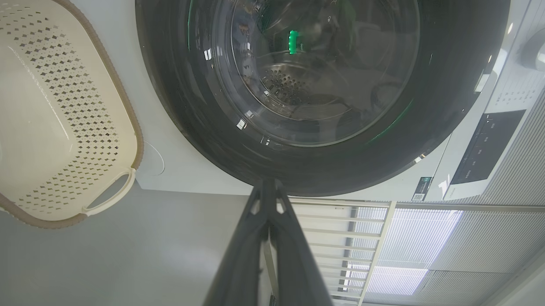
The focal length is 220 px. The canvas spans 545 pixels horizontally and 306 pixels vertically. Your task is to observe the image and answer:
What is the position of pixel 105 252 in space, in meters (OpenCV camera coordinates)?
(-0.350, 0.210, 0.449)

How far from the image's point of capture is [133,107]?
1.302 feet

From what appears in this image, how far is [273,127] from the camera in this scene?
1.217 ft

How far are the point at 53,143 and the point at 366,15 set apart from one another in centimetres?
53.1

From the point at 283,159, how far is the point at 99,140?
12.97 inches

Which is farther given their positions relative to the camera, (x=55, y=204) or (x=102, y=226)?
(x=102, y=226)

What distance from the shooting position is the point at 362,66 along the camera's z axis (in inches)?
12.24

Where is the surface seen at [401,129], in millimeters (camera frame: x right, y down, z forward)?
(196, -35, 319)

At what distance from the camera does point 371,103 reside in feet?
1.073

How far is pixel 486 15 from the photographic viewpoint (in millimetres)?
214

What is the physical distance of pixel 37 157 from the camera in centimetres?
32.4

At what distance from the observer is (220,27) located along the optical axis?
0.303 meters

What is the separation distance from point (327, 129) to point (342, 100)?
0.051 meters

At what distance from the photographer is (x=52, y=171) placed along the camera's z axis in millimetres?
331

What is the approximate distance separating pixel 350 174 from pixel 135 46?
0.408 m

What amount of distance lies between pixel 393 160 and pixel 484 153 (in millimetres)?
179

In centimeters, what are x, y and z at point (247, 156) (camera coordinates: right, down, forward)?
(-4.2, 0.6, 37.4)

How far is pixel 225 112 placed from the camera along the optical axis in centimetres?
34.7

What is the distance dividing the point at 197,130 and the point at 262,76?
14.1cm
